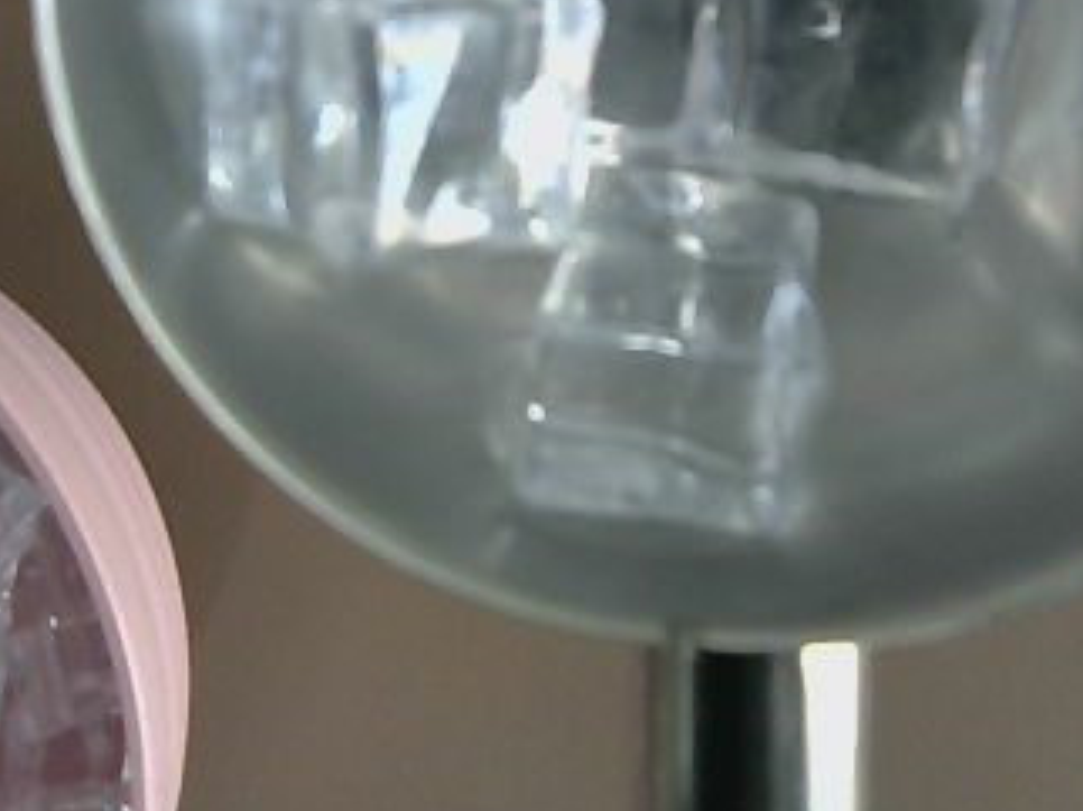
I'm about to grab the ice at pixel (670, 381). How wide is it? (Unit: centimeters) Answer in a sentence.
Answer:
A gripper closing on the ice at pixel (670, 381) needs an opening of about 1.8 cm.
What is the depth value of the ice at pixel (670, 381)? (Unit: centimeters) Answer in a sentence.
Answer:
The distance between the lens and the ice at pixel (670, 381) is 9.4 cm.
